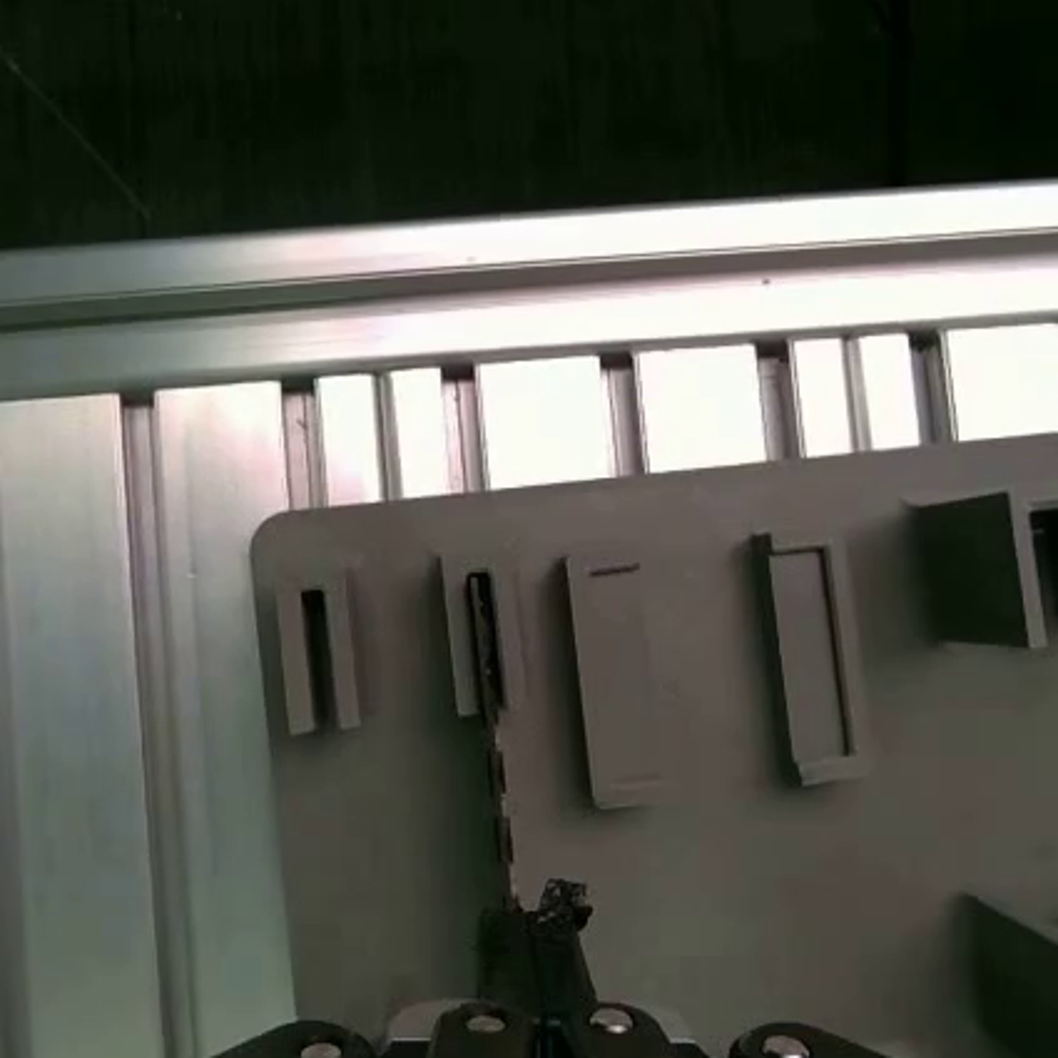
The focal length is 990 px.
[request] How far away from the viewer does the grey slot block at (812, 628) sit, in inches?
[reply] About 9in
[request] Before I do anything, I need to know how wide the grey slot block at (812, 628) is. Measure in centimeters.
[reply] About 2cm
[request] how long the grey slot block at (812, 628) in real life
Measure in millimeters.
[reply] About 56mm
